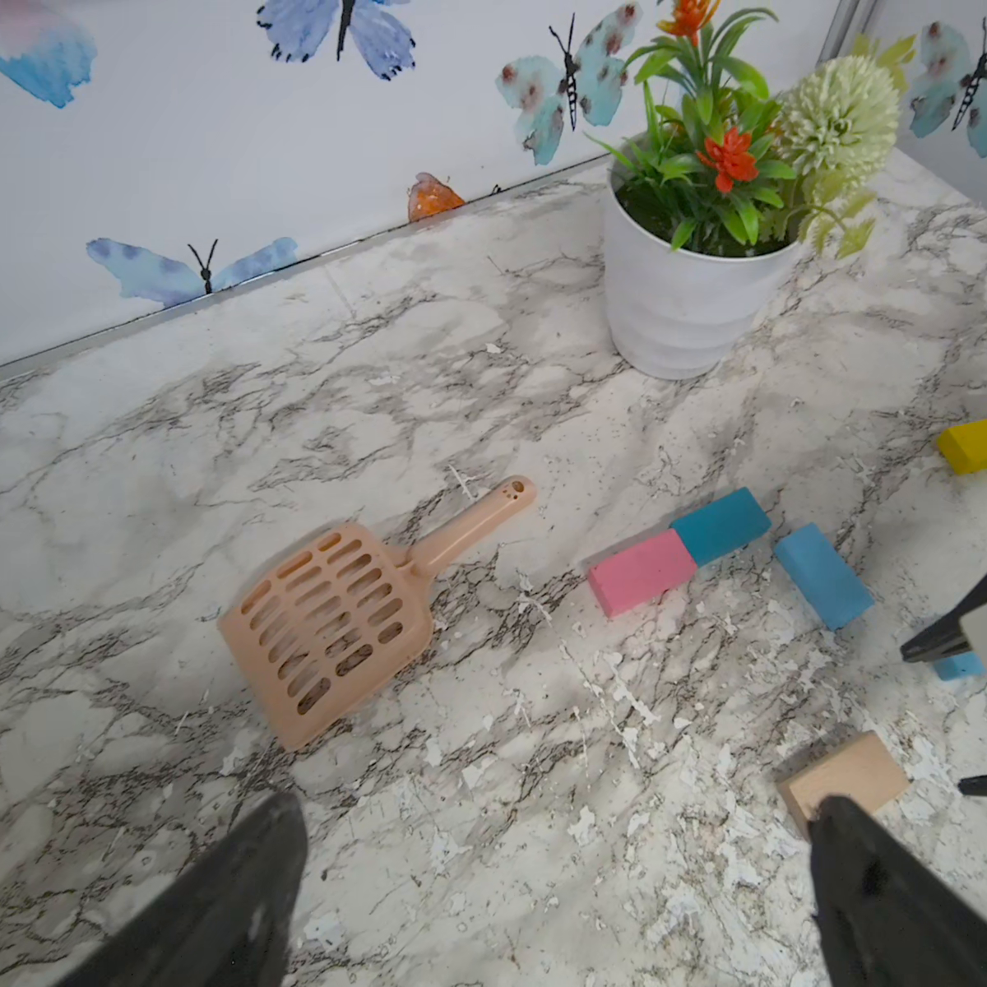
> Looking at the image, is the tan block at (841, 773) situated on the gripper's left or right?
right
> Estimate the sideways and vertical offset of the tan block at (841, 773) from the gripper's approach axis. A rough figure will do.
right by 0.15 metres, down by 0.16 metres
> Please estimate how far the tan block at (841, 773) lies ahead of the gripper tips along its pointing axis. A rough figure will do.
0.14 metres
